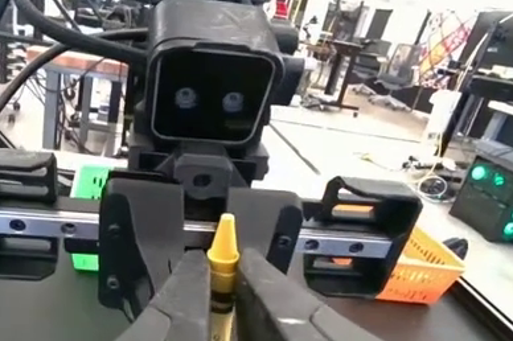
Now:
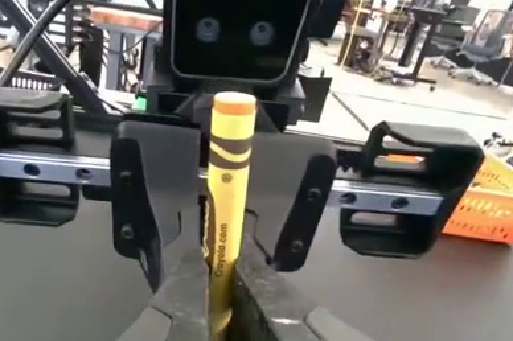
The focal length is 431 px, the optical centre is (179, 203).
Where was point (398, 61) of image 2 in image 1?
[324, 89]
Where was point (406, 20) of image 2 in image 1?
[329, 52]
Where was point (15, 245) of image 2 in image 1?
out of view
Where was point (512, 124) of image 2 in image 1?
[425, 147]
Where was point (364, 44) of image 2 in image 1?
hidden
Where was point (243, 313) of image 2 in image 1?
on the gripper
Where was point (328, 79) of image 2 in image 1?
hidden
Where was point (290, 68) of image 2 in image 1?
moved
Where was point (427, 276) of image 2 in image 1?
out of view
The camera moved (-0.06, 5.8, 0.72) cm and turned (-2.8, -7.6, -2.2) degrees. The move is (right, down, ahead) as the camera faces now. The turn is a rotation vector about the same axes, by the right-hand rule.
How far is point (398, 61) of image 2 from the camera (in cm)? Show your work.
In image 1: (324, 89)
Lens distortion: small
With the camera's turn undone = (324, 89) rotated by (2.8, 7.6, 2.2) degrees = (399, 66)
Disparity in y = 66 - 61 = 5 px, too small to triangulate
Estimated depth ≈ 451.7 cm
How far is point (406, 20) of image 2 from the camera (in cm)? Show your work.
In image 1: (329, 52)
Lens distortion: small
With the camera's turn undone = (329, 52) rotated by (2.8, 7.6, 2.2) degrees = (407, 26)
Disparity in y = 26 - 20 = 6 px, too small to triangulate
Estimated depth ≈ 437.4 cm
